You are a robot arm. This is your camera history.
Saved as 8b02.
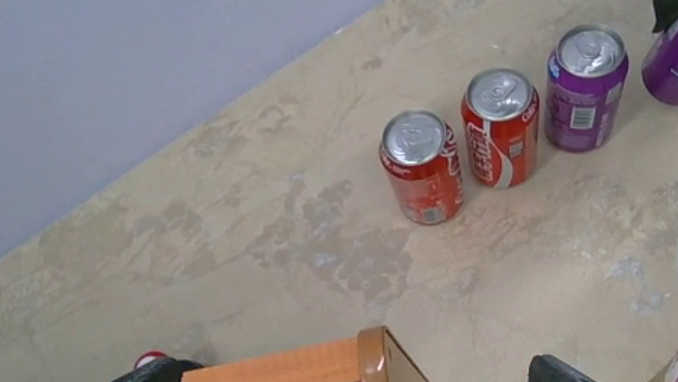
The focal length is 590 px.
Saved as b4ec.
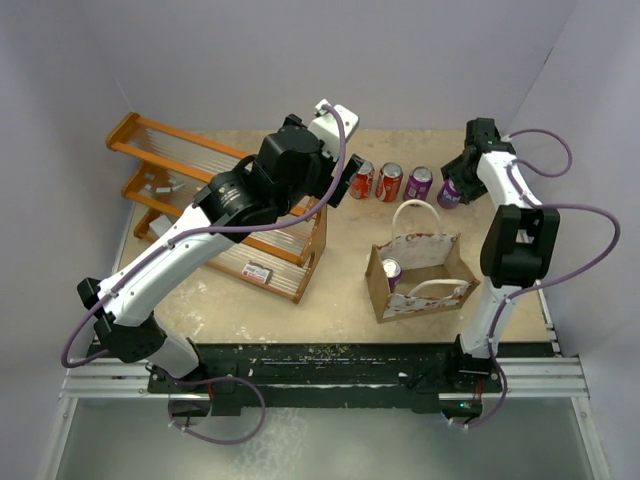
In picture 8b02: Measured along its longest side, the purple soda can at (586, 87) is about 11 cm.
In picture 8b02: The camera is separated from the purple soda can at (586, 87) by 47 cm.
